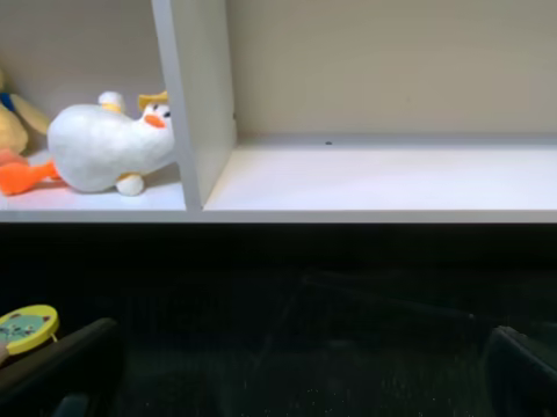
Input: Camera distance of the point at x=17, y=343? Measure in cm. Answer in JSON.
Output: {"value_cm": 29.3}
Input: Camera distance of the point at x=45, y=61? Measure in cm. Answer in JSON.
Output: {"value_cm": 43.7}
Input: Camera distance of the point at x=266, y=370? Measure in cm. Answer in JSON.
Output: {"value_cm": 27.8}
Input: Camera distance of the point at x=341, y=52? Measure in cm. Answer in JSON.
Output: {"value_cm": 42.8}
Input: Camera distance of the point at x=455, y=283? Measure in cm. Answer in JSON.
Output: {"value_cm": 34.7}
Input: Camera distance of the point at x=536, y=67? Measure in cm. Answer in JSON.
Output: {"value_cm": 42.1}
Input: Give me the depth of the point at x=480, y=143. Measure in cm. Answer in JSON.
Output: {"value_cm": 43.3}
